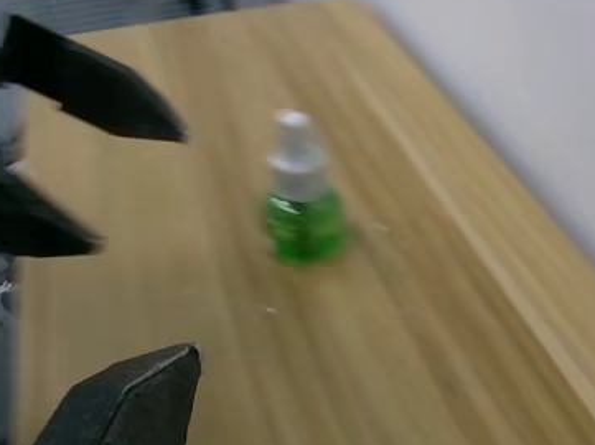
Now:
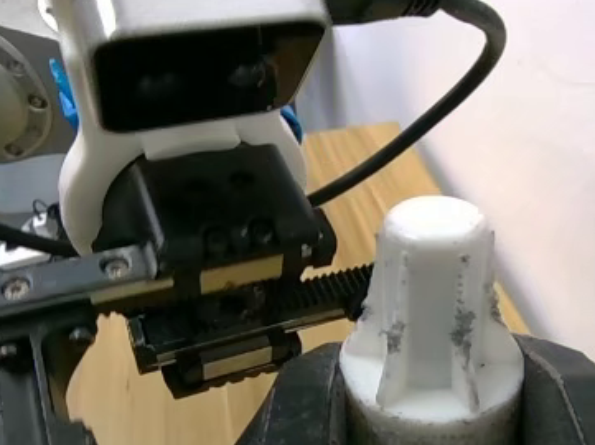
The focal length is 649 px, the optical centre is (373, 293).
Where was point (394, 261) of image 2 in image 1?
moved
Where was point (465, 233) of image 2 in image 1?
moved
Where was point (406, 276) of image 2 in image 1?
moved
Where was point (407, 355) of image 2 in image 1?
moved
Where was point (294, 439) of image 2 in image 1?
on the gripper
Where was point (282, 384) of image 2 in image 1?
on the gripper
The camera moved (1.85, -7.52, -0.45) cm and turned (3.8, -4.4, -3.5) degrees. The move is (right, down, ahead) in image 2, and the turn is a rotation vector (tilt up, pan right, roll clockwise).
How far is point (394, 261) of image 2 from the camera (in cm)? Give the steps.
Match in image 1: it moved, so can't triangulate
Depth by eye ≈ 7.9 cm
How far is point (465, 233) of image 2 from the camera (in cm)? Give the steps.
Match in image 1: it moved, so can't triangulate
Depth by eye ≈ 7.7 cm
